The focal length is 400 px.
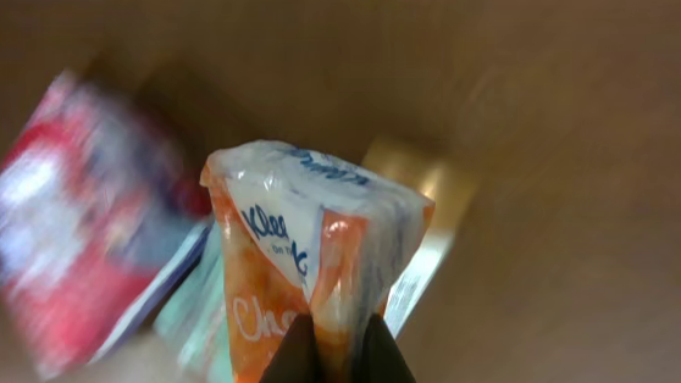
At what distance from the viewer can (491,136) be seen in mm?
195

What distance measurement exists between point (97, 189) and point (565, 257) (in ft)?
0.774

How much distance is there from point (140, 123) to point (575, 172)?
24.5cm

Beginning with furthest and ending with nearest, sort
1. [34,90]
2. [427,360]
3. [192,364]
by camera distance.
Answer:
[34,90], [192,364], [427,360]

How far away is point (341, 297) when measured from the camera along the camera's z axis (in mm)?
80

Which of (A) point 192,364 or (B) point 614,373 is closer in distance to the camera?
(B) point 614,373

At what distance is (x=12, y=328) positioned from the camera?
12.41 inches

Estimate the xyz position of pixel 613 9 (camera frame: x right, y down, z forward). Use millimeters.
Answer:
(124, -83, 180)

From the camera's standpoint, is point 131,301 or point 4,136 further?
point 4,136

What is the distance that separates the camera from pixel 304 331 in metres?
0.083

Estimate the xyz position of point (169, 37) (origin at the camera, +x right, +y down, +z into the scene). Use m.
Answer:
(-0.121, -0.109, 0.277)

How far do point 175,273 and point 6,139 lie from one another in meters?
0.239

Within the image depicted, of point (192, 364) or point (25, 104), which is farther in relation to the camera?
point (25, 104)

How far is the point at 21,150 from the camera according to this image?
0.232m

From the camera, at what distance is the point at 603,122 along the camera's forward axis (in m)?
0.178

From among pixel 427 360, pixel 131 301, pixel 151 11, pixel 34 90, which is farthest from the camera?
pixel 34 90

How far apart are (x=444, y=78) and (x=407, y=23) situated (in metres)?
0.038

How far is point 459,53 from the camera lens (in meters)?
0.203

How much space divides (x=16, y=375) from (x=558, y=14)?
446mm

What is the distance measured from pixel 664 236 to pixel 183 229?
22.7 cm

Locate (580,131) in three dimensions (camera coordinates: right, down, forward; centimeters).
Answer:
(10.9, -2.8, 18.1)

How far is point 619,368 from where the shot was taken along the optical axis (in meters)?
0.169

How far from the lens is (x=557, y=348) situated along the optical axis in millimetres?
178
